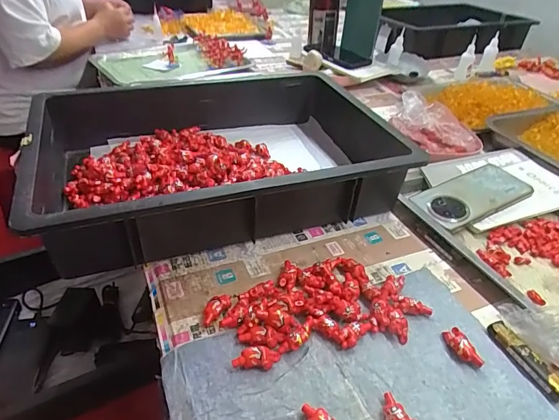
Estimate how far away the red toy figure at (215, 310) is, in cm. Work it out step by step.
Opposite edges: (202, 323), (231, 296)
Real span parallel to the image plane ≈ 3.9 cm
Span in pixels = sqrt((231 - 202)^2 + (323 - 296)^2) = 40 px
Focal length ≈ 410 px
Depth = focal length * real span / span in pixels = 410 * 3.9 / 40 = 40.0 cm
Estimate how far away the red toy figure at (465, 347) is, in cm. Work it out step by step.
Opposite edges: (447, 330), (478, 368)
Real span parallel to the image plane ≈ 4.5 cm
Span in pixels = sqrt((478 - 447)^2 + (368 - 330)^2) = 49 px
Depth = focal length * real span / span in pixels = 410 * 4.5 / 49 = 37.7 cm
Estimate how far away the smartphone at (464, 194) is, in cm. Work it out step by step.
Opposite edges: (410, 199), (533, 190)
Real span parallel to the image plane ≈ 16.8 cm
Span in pixels = sqrt((533 - 410)^2 + (199 - 190)^2) = 123 px
Depth = focal length * real span / span in pixels = 410 * 16.8 / 123 = 56.0 cm
